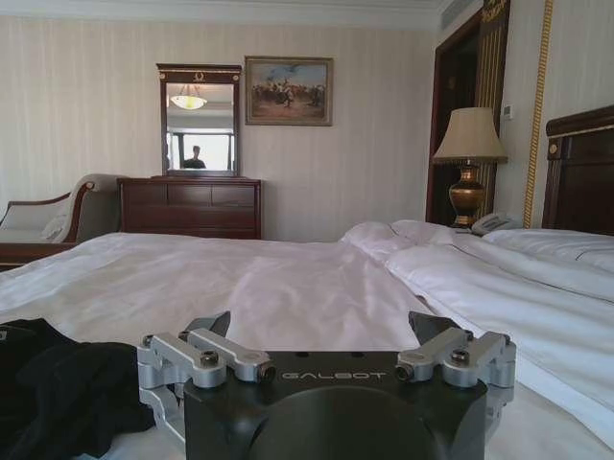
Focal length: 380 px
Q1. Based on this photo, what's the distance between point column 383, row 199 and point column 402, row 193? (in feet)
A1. 0.6

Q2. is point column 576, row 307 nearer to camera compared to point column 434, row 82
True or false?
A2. True

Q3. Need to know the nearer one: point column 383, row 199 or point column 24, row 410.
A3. point column 24, row 410

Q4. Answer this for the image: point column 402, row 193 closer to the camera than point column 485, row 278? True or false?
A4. False

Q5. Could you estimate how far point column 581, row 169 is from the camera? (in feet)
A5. 5.3

